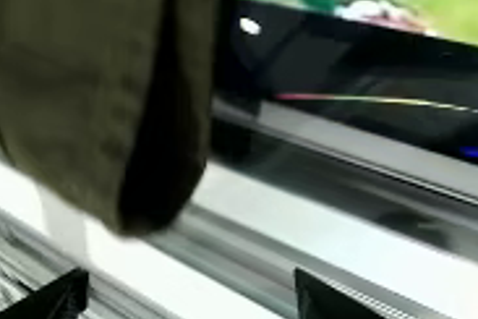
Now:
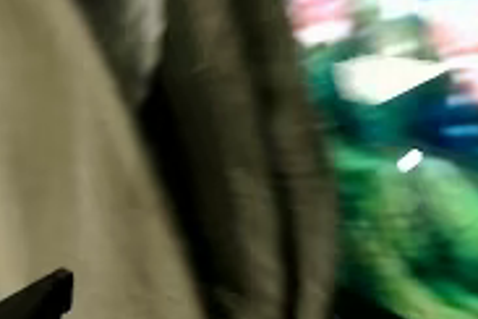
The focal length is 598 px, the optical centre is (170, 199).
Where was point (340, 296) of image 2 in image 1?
on the gripper
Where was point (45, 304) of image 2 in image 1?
on the gripper
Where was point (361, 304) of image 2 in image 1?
on the gripper
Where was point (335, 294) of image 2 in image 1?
on the gripper
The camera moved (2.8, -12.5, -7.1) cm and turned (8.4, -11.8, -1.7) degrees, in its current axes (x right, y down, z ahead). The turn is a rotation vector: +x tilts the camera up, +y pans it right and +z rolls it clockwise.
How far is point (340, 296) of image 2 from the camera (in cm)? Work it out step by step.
In image 1: it moves with the camera, so can't triangulate
Estimated depth ≈ 14.0 cm
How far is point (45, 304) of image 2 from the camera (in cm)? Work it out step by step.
In image 1: it moves with the camera, so can't triangulate
Estimated depth ≈ 14.5 cm
